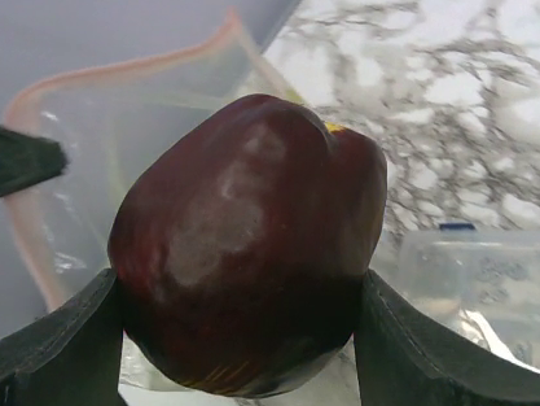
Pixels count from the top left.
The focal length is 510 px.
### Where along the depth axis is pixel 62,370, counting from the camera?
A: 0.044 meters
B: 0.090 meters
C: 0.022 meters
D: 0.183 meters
B

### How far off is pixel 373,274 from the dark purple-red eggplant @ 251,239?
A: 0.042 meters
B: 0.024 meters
A

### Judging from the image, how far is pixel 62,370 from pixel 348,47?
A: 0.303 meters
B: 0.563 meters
B

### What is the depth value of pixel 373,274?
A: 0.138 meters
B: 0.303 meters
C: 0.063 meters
A

